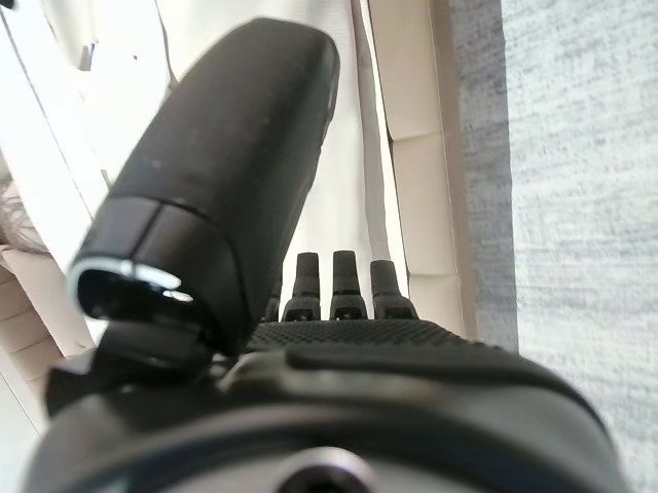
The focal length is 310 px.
Depth estimate for the surface at (527,189), please.
=> The surface at (527,189) lies at roughly 63.5 cm from the camera.
Depth estimate for the surface at (562,259), please.
=> The surface at (562,259) lies at roughly 64.4 cm from the camera.
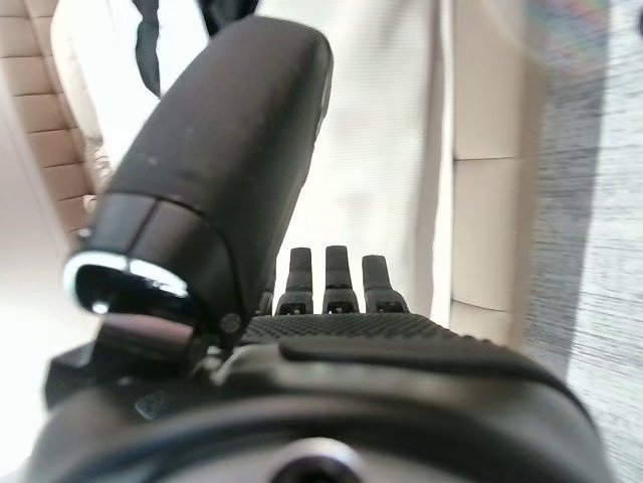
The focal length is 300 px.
Depth estimate for the surface at (577,119), please.
=> The surface at (577,119) lies at roughly 52.2 cm from the camera.
Depth estimate for the surface at (511,184), please.
=> The surface at (511,184) lies at roughly 41.6 cm from the camera.
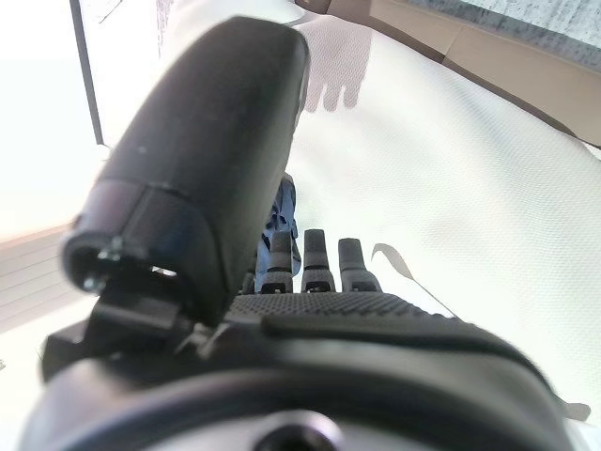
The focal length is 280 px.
Depth estimate for the surface at (425,33), please.
=> The surface at (425,33) lies at roughly 41.9 cm from the camera.
Depth estimate for the surface at (511,150), please.
=> The surface at (511,150) lies at roughly 29.7 cm from the camera.
